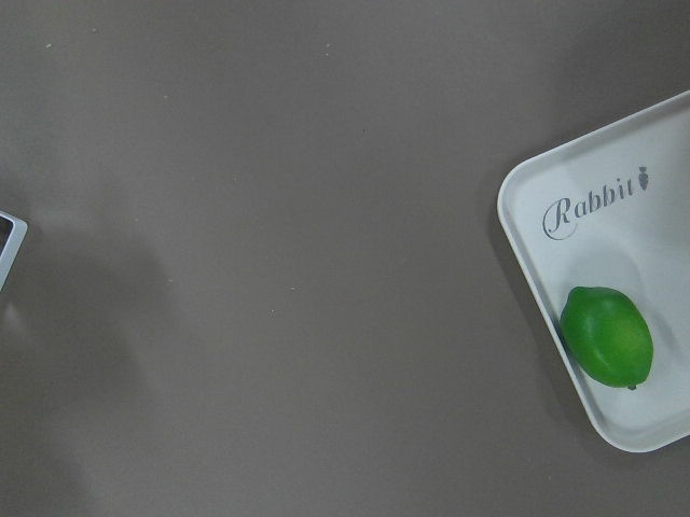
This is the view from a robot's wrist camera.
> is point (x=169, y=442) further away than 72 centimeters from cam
No.
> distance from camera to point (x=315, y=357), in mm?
365
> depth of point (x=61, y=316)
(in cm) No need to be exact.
37
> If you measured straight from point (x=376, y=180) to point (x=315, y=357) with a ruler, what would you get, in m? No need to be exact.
0.14
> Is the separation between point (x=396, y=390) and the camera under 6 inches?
No.
